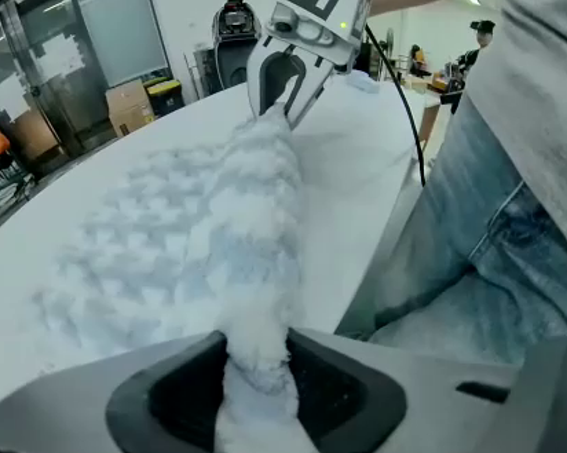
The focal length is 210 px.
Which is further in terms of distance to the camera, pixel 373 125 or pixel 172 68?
pixel 172 68

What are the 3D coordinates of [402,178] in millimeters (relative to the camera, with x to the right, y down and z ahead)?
(164, -65, 270)

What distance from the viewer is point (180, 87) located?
2136 millimetres

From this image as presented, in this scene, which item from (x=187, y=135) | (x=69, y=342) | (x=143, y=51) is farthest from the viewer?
(x=143, y=51)

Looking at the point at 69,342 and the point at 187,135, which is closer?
the point at 69,342

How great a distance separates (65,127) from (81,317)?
3539 millimetres

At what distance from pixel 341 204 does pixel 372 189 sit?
2.11 inches

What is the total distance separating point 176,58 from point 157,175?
2931 millimetres

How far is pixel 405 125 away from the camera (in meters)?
0.395

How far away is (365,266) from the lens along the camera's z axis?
17.6 centimetres

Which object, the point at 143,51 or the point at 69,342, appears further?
the point at 143,51

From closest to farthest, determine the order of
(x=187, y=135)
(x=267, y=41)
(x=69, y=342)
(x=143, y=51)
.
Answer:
(x=69, y=342)
(x=267, y=41)
(x=187, y=135)
(x=143, y=51)

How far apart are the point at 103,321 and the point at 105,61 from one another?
3.452 metres

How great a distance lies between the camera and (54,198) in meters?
0.246

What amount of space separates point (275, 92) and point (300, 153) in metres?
0.092

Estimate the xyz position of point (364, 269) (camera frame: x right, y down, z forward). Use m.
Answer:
(0.069, 0.036, 0.175)

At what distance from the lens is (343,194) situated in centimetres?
24.0

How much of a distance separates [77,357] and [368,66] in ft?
17.226

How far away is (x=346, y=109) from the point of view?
0.439 metres

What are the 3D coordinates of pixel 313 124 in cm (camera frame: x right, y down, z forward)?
(6.0, -19.2, 37.5)

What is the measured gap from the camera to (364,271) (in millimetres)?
173

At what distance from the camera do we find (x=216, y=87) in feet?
6.837

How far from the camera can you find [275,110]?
0.790 feet
